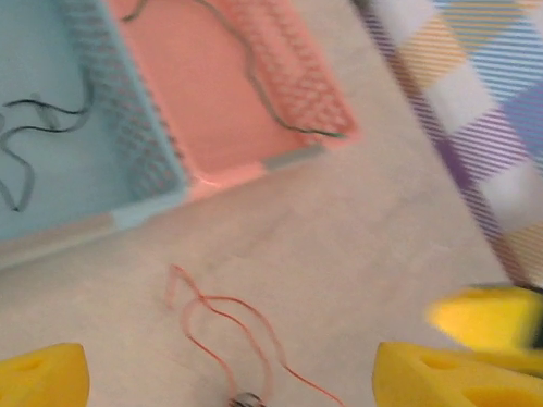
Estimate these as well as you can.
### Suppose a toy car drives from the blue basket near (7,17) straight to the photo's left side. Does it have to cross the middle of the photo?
No.

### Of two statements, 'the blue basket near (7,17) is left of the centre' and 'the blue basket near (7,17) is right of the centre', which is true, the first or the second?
The first.

